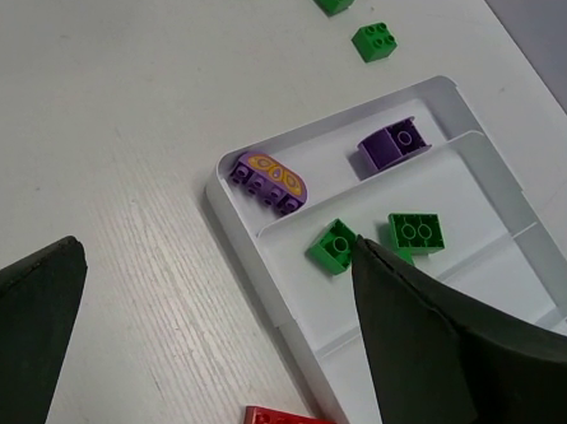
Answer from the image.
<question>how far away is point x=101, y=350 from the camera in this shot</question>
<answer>about 343 millimeters</answer>
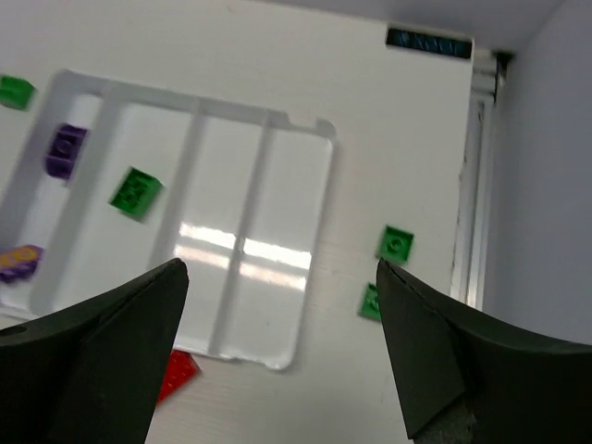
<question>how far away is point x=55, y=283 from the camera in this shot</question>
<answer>about 380 millimeters</answer>
